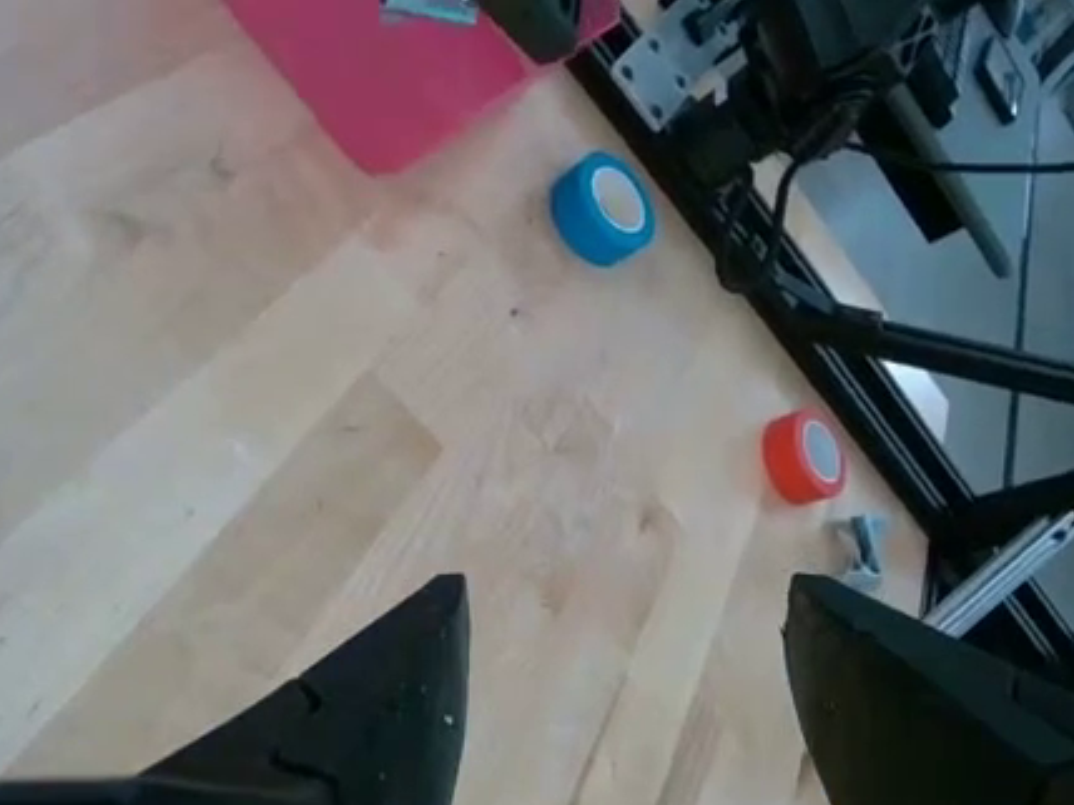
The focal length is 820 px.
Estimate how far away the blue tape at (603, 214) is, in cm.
45.4
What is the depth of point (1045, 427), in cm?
337.3
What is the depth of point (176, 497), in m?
0.281
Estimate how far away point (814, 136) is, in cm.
48.8
